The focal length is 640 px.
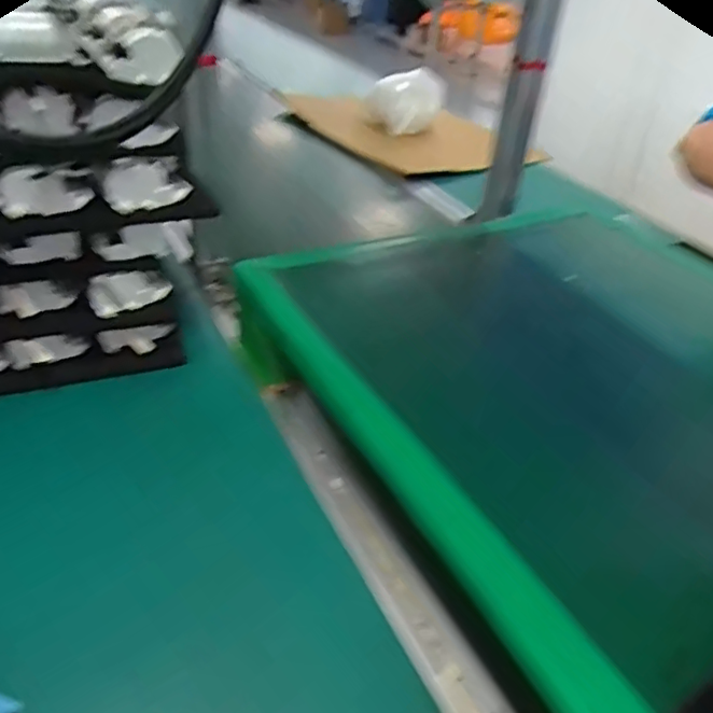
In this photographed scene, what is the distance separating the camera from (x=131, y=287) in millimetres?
639

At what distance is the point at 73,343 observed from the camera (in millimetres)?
655

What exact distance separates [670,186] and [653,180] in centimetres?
4.7

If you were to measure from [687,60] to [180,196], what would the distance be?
59.37 inches

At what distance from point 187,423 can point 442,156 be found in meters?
1.112

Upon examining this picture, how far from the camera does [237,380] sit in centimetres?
70.0

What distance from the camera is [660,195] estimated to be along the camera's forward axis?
5.575 feet

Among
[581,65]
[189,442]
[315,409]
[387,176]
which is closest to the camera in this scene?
[315,409]

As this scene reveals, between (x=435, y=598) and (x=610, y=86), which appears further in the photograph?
(x=610, y=86)

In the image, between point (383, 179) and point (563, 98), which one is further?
point (563, 98)

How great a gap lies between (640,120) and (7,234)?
156.7cm

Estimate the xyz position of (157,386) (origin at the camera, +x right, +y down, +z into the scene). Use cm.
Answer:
(-21.4, 3.2, 69.1)

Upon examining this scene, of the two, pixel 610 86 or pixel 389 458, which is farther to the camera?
pixel 610 86

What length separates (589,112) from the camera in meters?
1.626

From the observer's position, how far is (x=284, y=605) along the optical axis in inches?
30.09

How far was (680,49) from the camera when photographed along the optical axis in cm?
157.8

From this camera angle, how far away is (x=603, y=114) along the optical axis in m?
1.633

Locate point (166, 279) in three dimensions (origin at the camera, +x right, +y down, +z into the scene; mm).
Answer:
(-197, -80, 665)

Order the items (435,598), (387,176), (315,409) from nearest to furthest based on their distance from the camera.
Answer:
(435,598) < (315,409) < (387,176)

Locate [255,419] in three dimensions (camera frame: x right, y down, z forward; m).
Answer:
(-0.111, 0.070, 0.709)

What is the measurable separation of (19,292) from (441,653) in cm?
49.1

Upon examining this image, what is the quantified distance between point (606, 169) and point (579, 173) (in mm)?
73

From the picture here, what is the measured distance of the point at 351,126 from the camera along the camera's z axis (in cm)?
145.5
